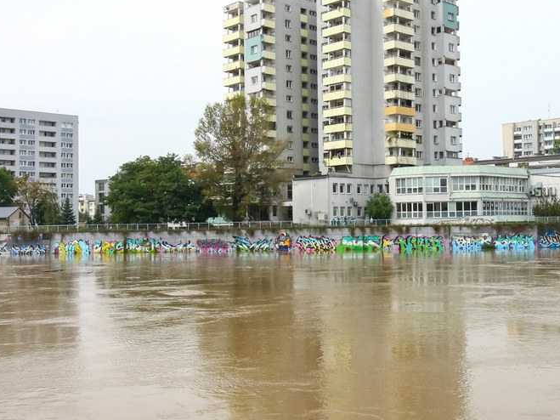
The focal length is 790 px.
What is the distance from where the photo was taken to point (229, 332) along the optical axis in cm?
1916

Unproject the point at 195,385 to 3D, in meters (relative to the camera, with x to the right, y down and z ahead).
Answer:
(-1.33, 2.82, 12.74)

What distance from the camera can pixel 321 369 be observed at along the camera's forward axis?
13.8m

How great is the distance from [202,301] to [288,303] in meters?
3.52

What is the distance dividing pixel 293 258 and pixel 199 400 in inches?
2302

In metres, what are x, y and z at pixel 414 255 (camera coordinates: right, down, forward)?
(12.66, 4.30, 73.47)

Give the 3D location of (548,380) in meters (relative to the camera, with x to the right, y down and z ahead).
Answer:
(4.27, 2.72, 12.03)

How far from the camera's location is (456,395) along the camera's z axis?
441 inches

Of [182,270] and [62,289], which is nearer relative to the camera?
[62,289]

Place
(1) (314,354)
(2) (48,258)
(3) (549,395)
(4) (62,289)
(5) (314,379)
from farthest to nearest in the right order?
1. (2) (48,258)
2. (4) (62,289)
3. (1) (314,354)
4. (5) (314,379)
5. (3) (549,395)

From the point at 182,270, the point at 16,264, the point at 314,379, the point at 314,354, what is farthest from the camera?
the point at 16,264

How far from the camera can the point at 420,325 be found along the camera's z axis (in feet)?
64.1

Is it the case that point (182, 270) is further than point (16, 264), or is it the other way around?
point (16, 264)

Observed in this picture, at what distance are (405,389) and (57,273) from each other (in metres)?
41.7

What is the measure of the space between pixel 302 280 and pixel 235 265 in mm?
18647

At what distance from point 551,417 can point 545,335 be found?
25.7 feet

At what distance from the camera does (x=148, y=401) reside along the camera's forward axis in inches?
460

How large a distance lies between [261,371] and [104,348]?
4998 millimetres

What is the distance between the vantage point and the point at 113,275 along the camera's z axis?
4719 centimetres

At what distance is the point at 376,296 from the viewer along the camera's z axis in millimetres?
28301

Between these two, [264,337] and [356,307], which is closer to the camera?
[264,337]

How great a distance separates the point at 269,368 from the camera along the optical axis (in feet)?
46.0

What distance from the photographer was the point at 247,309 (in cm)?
2470
